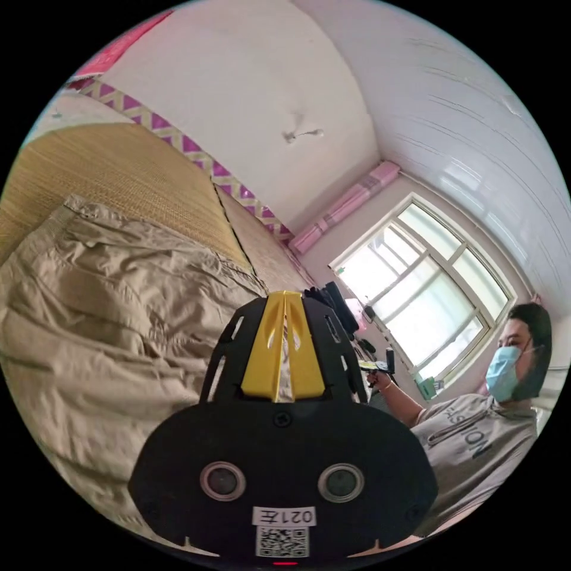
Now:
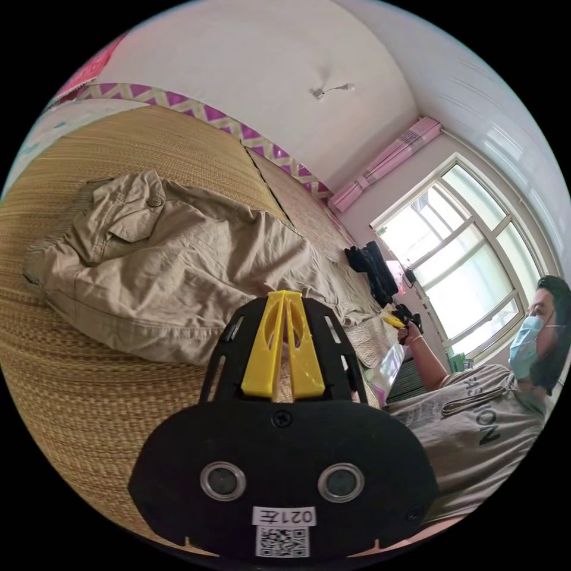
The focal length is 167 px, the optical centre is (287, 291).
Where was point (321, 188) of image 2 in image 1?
[283, 230]
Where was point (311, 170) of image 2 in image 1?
[274, 212]
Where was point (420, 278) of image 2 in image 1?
[379, 312]
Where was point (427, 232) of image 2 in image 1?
[384, 269]
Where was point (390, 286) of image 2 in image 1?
[350, 324]
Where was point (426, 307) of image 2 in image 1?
[387, 340]
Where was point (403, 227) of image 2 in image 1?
[360, 266]
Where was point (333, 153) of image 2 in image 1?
[296, 197]
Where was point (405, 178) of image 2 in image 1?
[363, 220]
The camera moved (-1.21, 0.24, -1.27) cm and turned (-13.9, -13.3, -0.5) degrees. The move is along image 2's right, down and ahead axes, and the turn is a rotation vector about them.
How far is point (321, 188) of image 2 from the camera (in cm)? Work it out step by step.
In image 1: (283, 230)
Lens distortion: too large to triangulate
Depth by eye ≈ 304.5 cm
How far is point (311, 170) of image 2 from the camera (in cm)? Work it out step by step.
In image 1: (274, 212)
Lens distortion: too large to triangulate
Depth by eye ≈ 260.6 cm
